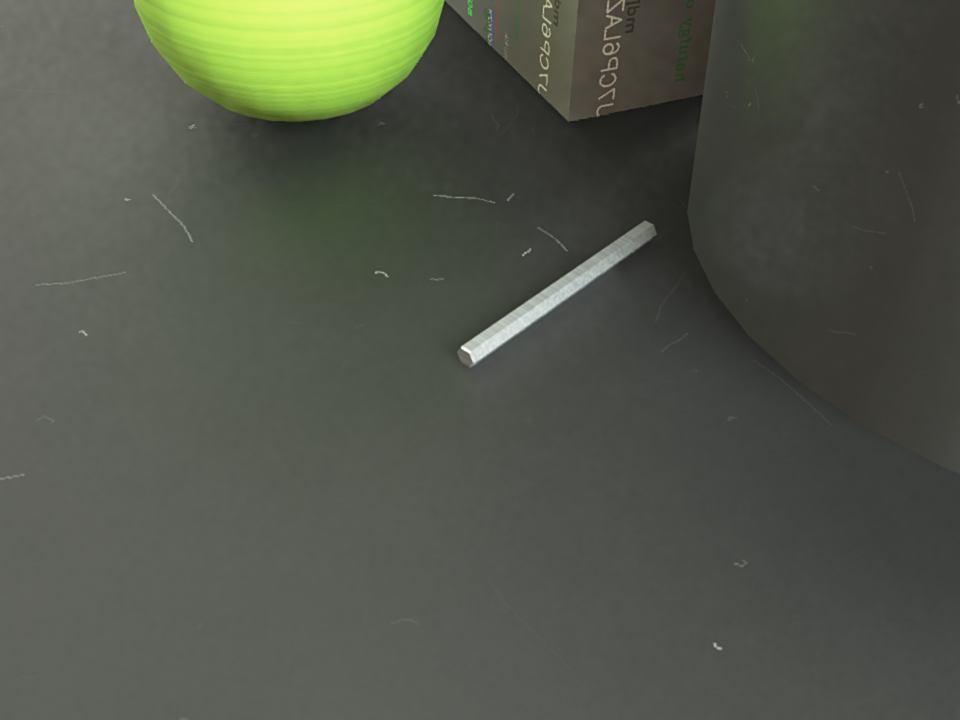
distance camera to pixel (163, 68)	345 millimeters.
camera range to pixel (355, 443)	224 millimeters.
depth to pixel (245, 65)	282 millimeters.
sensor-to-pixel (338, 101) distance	298 millimeters.
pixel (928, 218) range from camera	199 millimeters.
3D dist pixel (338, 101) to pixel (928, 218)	157 millimeters.
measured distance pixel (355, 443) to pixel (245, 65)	111 millimeters.
